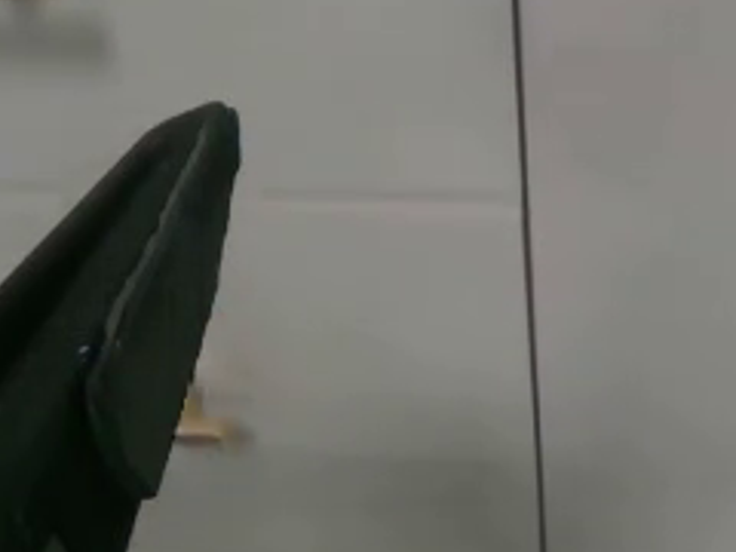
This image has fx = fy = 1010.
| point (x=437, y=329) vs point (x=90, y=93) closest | point (x=90, y=93) |
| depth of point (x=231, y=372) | 44 centimeters |
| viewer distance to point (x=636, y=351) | 39 centimeters |
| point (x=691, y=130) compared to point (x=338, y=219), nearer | point (x=691, y=130) |
